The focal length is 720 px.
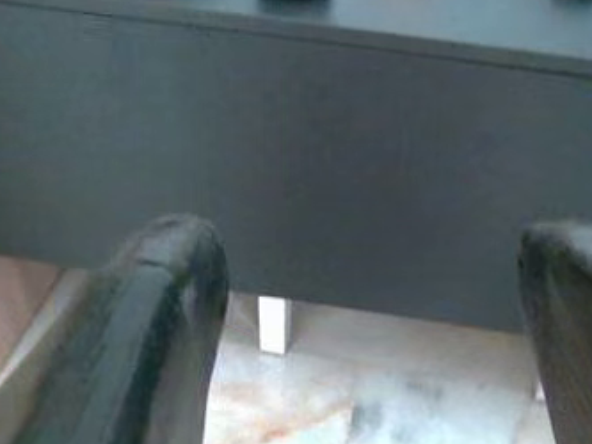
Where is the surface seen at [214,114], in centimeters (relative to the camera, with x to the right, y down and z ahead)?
(-7.4, -9.9, 67.5)

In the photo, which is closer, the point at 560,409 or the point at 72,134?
the point at 560,409

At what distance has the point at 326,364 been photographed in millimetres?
1026

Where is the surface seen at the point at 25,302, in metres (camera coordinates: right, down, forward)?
(-0.378, 0.114, 1.032)

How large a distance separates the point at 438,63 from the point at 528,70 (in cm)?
7.4

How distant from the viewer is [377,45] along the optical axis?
1.972ft

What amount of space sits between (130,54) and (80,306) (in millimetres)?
614

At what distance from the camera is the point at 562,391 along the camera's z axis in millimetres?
86

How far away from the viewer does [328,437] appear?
934 millimetres

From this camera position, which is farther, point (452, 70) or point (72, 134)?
point (72, 134)

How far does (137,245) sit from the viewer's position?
0.267ft

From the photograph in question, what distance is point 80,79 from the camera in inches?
26.69

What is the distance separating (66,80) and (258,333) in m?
0.511

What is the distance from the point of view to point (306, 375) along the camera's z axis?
39.80 inches

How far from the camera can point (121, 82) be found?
2.202 ft

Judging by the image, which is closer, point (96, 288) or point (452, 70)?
point (96, 288)

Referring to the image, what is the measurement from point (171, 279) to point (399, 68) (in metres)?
0.561

